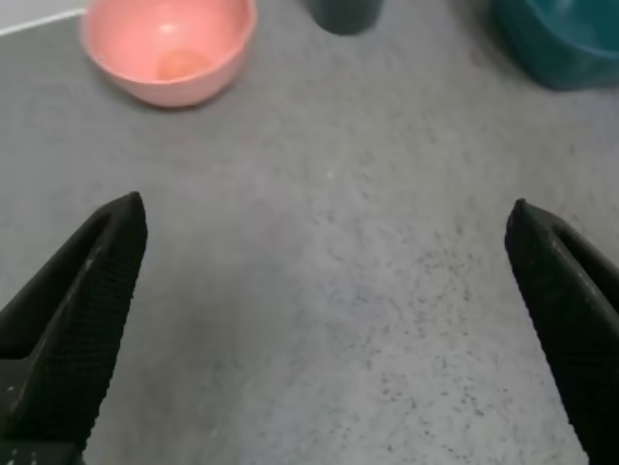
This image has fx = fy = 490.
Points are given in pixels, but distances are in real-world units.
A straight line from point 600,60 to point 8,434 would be 46.1 cm long.
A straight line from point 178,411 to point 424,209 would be 25.7 cm long.
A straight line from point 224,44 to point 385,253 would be 25.5 cm long.
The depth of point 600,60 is 39.7 cm.
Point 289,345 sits 37.4 cm from the camera.
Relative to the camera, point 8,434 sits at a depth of 6.3 cm.
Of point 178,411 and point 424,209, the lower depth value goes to point 178,411.
